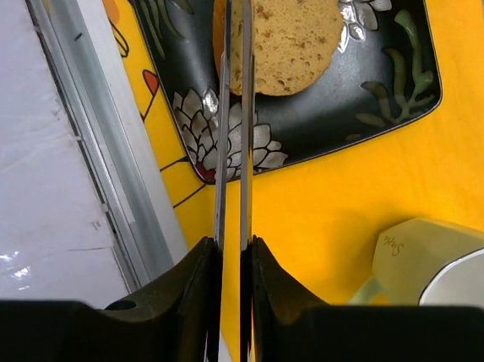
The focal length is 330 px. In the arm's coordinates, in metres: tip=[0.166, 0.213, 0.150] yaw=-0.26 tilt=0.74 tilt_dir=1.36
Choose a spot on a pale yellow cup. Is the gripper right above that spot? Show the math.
Pale yellow cup: at (432, 262)
Where the gripper would land: (246, 204)
Offset right in the image ~ 0.108 m
Offset up in the image ~ -0.017 m
Image right, in the arm's axes = (cos(yaw), sin(yaw)) = (cos(-0.26), sin(-0.26)) = (0.966, -0.257)
Image up, in the arm's axes = (-sin(yaw), cos(yaw)) = (0.257, 0.966)
Move = offset right * image right + offset up * image up = 0.108 * (0.966, -0.257) + (-0.017) * (0.257, 0.966) = (0.100, -0.044) m
Goal = tip + move = (0.166, 0.213) + (0.100, -0.044) = (0.266, 0.169) m
Distance to move = sqrt(0.100**2 + (-0.044)**2) = 0.109 m
Lined up (within 0.02 m)? 0.109 >= 0.02, so no
